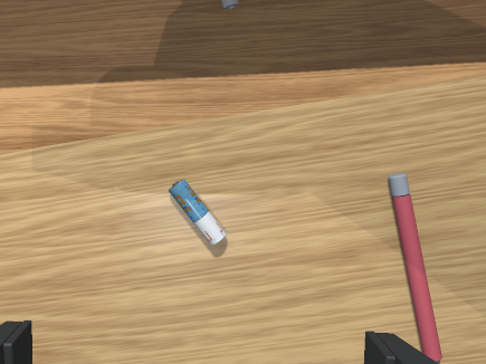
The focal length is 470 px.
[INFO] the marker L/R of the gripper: right
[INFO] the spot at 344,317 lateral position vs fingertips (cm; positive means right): 11
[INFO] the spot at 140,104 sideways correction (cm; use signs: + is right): -4
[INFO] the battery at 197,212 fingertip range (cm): 19
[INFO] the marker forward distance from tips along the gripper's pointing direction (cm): 20
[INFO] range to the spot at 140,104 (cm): 34
